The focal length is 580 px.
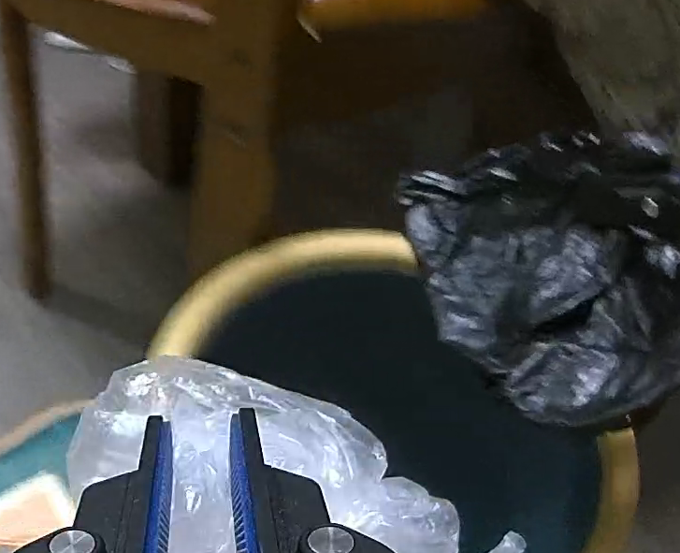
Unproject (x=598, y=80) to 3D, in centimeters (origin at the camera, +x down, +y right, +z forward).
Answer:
(-13.5, 18.9, 36.4)

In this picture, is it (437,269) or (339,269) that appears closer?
(437,269)

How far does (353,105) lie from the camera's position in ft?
1.082

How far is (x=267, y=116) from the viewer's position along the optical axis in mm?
281

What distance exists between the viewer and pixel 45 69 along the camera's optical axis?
1125 millimetres

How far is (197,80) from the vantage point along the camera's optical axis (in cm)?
29.0

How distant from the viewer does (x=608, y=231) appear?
208 millimetres

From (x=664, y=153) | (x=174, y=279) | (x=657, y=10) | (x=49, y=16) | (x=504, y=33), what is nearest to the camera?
(x=664, y=153)

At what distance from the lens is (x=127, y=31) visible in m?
0.300

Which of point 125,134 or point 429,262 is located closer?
point 429,262

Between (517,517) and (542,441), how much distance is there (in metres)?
0.056

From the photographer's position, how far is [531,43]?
429 millimetres

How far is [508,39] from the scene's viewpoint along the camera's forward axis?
40.1 cm

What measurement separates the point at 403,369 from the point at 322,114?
193 mm

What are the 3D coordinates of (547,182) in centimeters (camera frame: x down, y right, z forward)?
(-3.8, 8.7, 22.6)

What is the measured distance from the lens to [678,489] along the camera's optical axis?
0.580 meters

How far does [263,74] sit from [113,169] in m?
0.668

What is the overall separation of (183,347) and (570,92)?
1.208 feet

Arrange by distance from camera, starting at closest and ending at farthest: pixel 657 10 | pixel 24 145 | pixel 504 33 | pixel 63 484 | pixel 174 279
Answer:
1. pixel 63 484
2. pixel 657 10
3. pixel 504 33
4. pixel 24 145
5. pixel 174 279

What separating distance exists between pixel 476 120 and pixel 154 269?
423 mm

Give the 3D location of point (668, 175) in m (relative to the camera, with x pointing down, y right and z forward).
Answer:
(-0.037, 0.126, 0.190)

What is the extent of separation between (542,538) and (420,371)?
151 mm

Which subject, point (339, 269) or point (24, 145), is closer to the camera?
point (339, 269)
